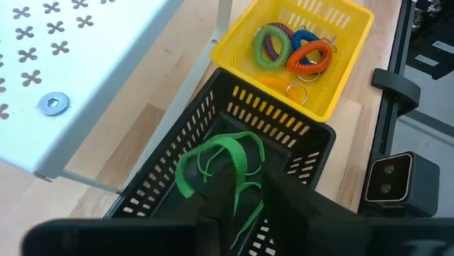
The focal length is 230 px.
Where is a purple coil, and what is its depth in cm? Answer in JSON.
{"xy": [272, 53], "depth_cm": 26.3}
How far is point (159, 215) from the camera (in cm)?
19.5
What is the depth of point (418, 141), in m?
1.26
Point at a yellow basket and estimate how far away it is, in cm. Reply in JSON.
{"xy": [338, 20], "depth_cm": 25.8}
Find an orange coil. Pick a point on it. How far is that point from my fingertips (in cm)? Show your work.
Where the fingertips would meet: pixel (249, 170), depth ≈ 11.0 cm
Orange coil: pixel (316, 45), depth ≈ 24.9 cm
Forward = object depth - fingertip depth = 24.9 - 11.0 = 13.9 cm
Right of the fingertips ≈ 8.5 cm
Down from the fingertips ≈ -11.1 cm
Distance = √(forward² + right² + down²) = √(13.9² + 8.5² + (-11.1)²) = 19.7 cm
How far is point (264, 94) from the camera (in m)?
0.19
